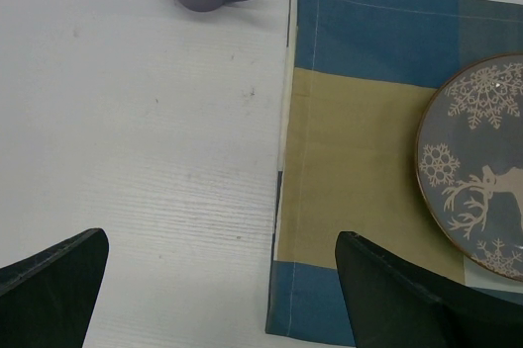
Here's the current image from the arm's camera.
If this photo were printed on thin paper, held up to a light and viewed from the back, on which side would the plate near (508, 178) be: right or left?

Left

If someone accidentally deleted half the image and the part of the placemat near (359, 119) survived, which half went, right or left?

Left

